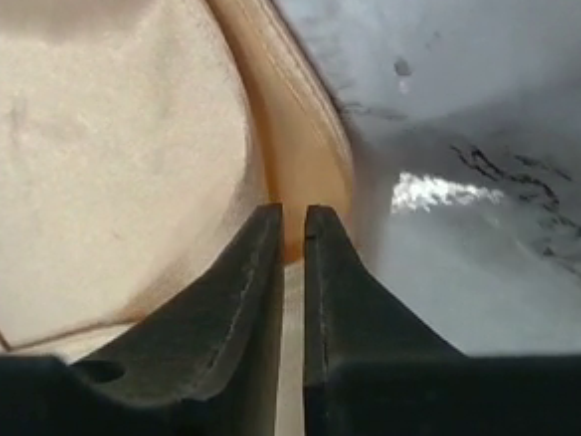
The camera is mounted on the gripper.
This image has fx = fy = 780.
The camera sees the spot at <259, 192> at a depth of 17.8 centimeters.
From the viewpoint of this photo, the spot at <311, 84> is 15.6 centimeters away.
The camera is separated from the spot at <381, 102> by 15.2 centimeters.
In this image, the depth of the spot at <178, 102> is roughly 18.0 centimeters.
